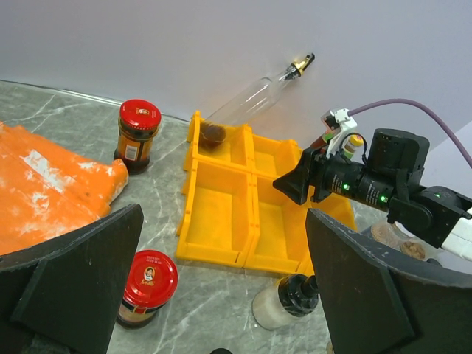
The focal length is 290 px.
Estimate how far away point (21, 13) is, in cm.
49.0
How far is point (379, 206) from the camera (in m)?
0.429
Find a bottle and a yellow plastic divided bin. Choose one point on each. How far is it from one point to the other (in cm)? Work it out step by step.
Bottle: pixel (290, 299), depth: about 41.0 cm
Yellow plastic divided bin: pixel (215, 230), depth: about 54.9 cm
Difference across the image: about 13.8 cm
Depth difference = 54.9 - 41.0 = 13.9 cm
Distance = sqrt(difference across the image^2 + depth difference^2) = sqrt(13.8^2 + 13.9^2) = 19.6 cm
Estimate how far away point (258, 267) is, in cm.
51.2
